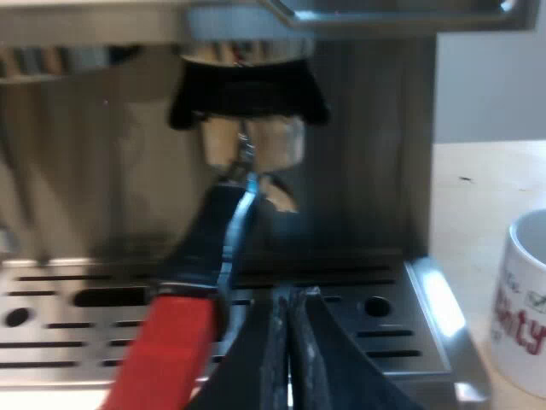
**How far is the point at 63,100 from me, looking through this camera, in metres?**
~0.319m

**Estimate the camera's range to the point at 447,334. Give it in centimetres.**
~30.3cm

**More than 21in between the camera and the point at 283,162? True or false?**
false

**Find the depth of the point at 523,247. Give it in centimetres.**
~33.9cm

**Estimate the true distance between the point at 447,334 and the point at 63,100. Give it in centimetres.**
~26.7cm

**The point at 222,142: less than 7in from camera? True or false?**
false

